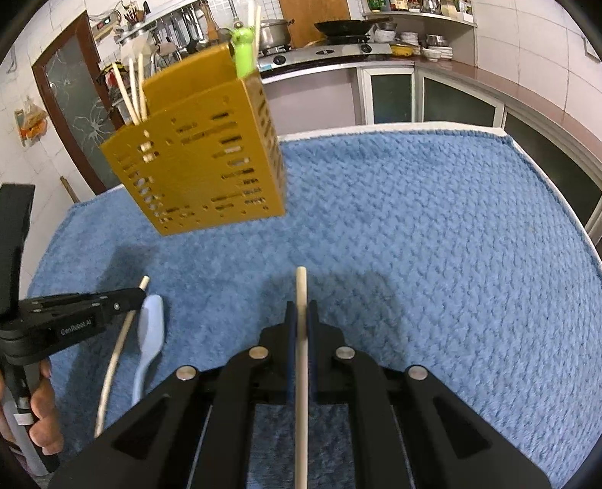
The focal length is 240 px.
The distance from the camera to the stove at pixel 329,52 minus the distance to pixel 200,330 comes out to 64.1 cm.
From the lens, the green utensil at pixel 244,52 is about 14.3 cm away.
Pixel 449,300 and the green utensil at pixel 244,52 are 24.9 cm apart.
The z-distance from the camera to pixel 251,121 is 15.1 cm.
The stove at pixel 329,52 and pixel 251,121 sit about 102.8 cm from each other.
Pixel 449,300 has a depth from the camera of 13.8 cm.
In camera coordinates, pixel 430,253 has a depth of 16.4 cm.
